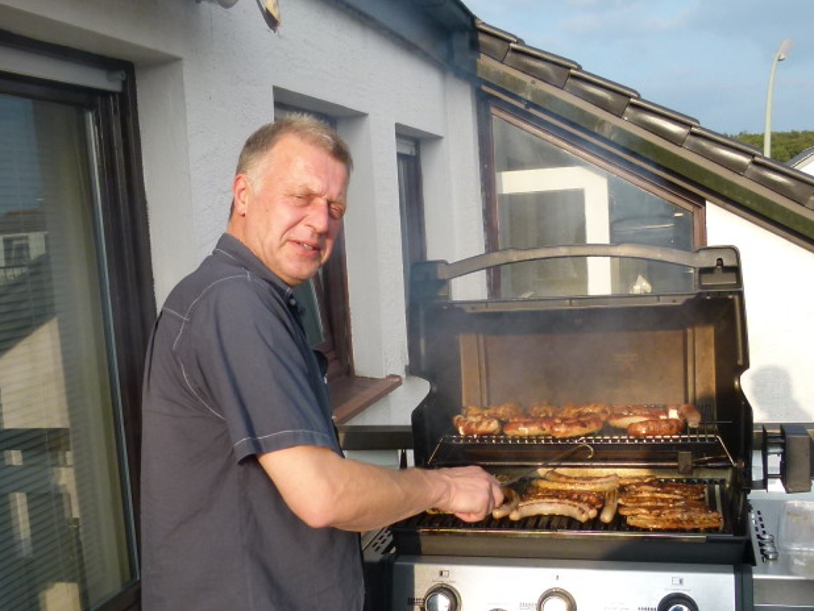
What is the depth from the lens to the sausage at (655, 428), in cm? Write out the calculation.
Edges: (625, 430), (684, 425)
Real size parallel to the image plane ≈ 18.2 cm
Size in pixels = sqrt((684 - 625)^2 + (430 - 425)^2) = 59 px
Focal length ≈ 900 px
Distance = focal length * real size / size in pixels = 900 * 18.2 / 59 = 277.6 cm
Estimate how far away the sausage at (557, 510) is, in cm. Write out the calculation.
Edges: (509, 512), (597, 514)
Real size parallel to the image plane ≈ 23.7 cm
Size in pixels = sqrt((597 - 509)^2 + (514 - 512)^2) = 88 px
Distance = focal length * real size / size in pixels = 900 * 23.7 / 88 = 242.4 cm
